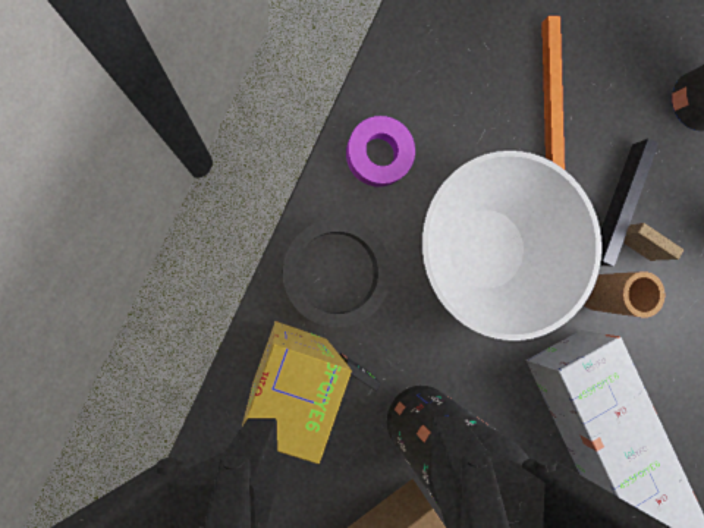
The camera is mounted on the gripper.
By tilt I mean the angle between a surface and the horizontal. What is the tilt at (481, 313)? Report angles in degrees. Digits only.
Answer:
54
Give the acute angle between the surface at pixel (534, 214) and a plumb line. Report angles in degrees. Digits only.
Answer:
41
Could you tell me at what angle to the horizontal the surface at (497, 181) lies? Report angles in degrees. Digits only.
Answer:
53
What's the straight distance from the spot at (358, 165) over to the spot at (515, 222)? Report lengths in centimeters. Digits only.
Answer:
17.2
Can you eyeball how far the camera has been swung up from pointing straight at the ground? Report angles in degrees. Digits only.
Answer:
9
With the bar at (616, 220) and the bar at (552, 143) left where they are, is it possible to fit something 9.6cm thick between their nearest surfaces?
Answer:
No.
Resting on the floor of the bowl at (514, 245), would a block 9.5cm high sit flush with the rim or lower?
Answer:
No.
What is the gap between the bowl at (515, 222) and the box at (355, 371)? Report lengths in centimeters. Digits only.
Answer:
8.6
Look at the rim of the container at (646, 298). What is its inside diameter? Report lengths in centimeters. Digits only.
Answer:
3.2
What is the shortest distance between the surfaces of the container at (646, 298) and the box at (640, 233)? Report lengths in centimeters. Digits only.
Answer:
4.1
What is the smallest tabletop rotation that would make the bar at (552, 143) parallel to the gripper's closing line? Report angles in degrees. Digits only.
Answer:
90
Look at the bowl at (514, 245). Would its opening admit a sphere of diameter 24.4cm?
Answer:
No.
